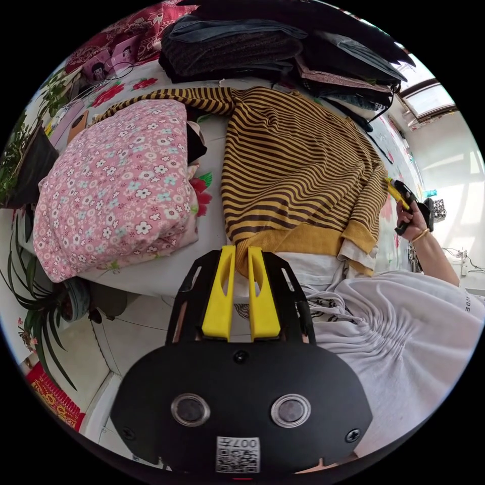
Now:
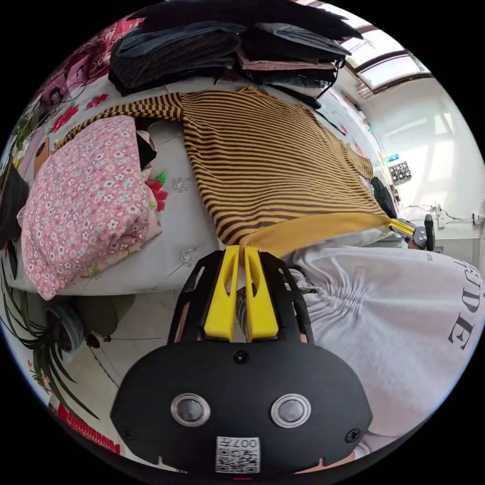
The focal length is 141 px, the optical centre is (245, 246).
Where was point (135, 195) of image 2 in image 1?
[177, 196]
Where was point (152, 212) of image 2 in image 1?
[192, 217]
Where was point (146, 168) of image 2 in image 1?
[192, 164]
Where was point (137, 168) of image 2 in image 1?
[183, 163]
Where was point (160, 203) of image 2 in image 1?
[202, 207]
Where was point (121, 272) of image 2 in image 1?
[143, 272]
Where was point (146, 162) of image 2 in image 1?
[194, 157]
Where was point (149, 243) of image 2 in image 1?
[181, 250]
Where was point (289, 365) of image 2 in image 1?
on the gripper
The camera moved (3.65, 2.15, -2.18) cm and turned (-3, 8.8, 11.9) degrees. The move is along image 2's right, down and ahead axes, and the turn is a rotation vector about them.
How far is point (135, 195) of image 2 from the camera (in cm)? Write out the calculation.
Match in image 1: (177, 196)
Lens distortion: too large to triangulate
Estimated depth ≈ 12.8 cm
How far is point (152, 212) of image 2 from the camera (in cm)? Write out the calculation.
Match in image 1: (192, 217)
Lens distortion: too large to triangulate
Estimated depth ≈ 18.1 cm
